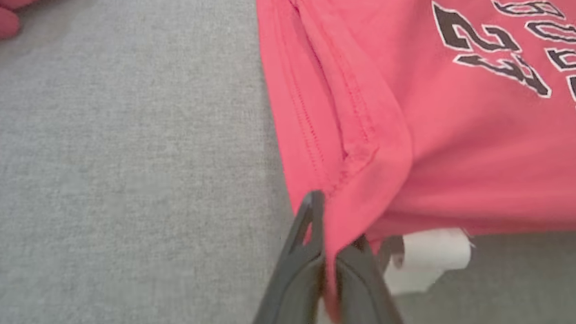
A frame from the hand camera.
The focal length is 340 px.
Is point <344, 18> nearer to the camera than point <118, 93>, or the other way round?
point <118, 93>

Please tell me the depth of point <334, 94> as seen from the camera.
173 mm

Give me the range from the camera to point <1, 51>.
216 mm

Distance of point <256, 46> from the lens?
232 mm

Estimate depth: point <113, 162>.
181 mm

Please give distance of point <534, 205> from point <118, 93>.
226 mm

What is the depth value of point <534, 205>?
140 mm

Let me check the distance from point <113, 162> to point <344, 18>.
171 mm

